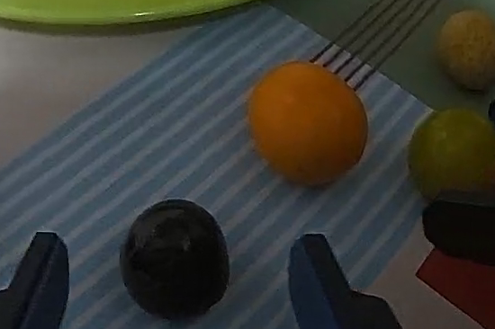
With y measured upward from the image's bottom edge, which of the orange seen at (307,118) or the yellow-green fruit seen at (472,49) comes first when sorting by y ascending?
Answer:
the orange
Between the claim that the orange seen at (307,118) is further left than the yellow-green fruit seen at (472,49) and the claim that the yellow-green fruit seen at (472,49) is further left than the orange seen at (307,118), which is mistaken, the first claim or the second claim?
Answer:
the second claim
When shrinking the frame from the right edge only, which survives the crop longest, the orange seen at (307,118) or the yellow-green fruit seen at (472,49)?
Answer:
the orange
